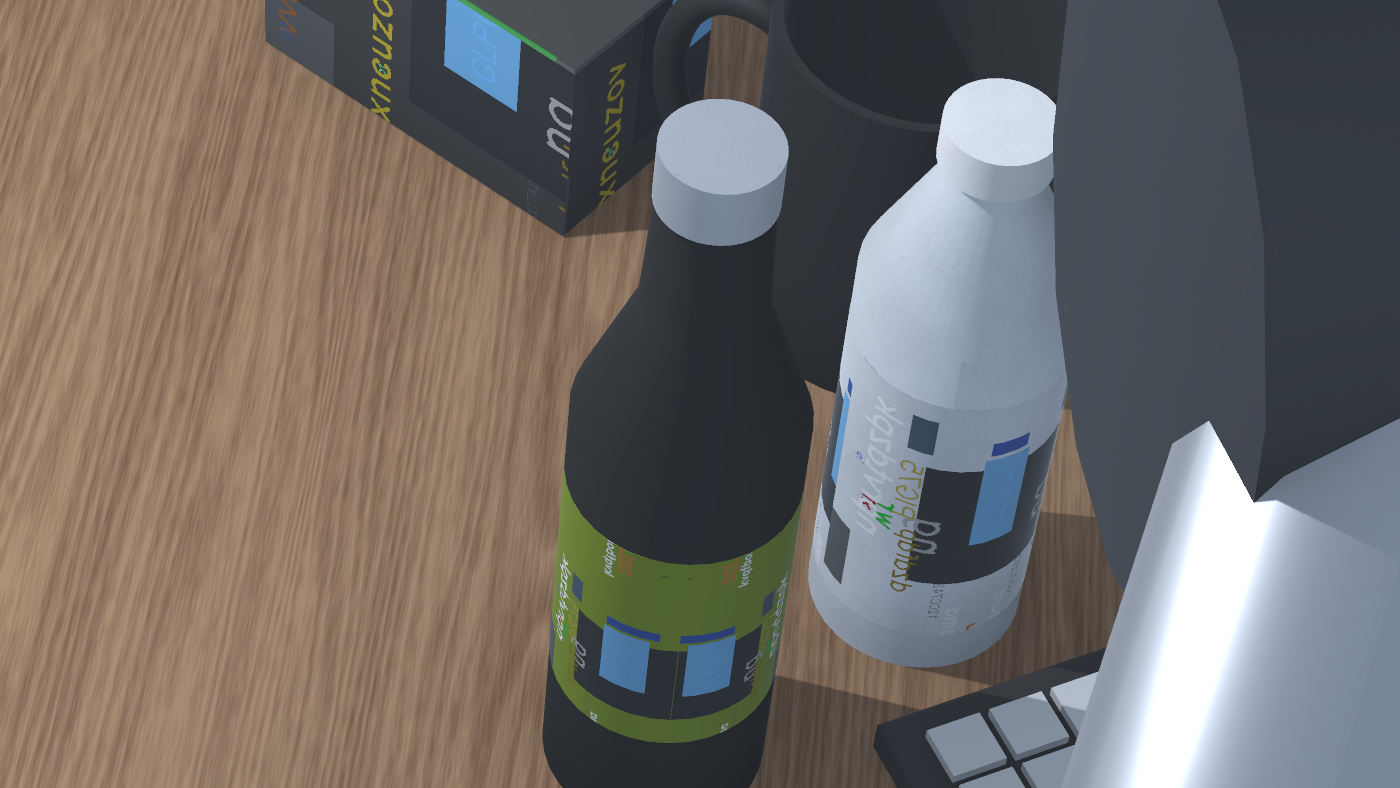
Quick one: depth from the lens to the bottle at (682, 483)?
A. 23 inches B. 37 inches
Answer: B
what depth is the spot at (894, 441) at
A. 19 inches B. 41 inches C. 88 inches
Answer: B
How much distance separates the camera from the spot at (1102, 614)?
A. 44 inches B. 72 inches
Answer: A
